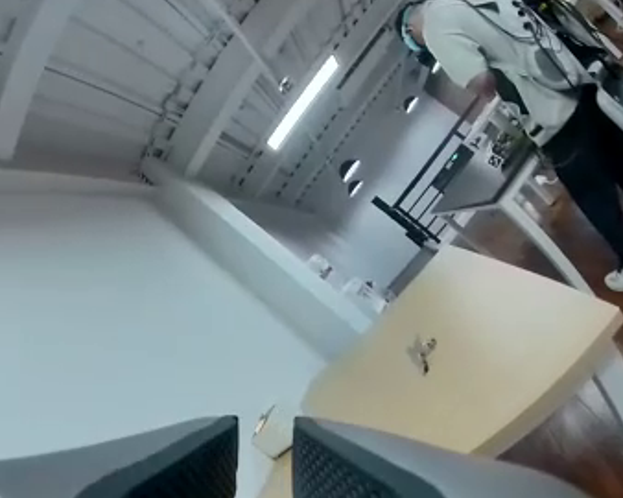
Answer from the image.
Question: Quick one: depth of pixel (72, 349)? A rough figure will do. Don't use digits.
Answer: sixty-two centimetres

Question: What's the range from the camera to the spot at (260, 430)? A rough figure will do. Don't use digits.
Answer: seventy-nine centimetres

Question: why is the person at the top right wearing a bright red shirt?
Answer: the person's top is actually a pale, whitish color, not bright red.

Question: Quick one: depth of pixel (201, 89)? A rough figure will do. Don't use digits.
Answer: two hundred centimetres

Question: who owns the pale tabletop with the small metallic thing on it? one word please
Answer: unknown

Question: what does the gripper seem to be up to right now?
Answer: it seems to be reaching toward or picking up a small pale object between its fingers, though the exact task isn't clear.

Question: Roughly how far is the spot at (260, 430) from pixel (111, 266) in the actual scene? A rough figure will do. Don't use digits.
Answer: ninety-three centimetres

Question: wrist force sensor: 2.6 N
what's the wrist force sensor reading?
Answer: it reads 2.6 N

